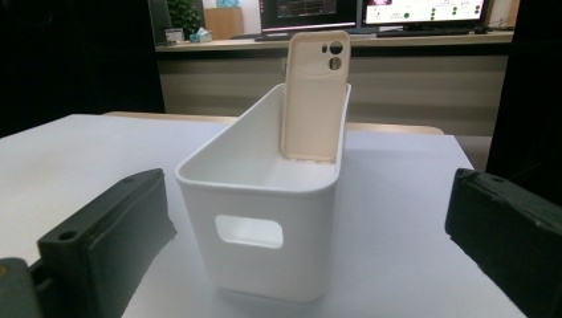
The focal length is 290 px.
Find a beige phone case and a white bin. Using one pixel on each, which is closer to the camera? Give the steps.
Beige phone case: at (318, 49), depth ≈ 38.4 cm
White bin: at (260, 195), depth ≈ 15.1 cm
Comparison: 15.1 < 38.4
Answer: white bin
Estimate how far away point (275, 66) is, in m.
1.562
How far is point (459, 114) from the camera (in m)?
1.444
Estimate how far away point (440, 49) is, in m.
1.021
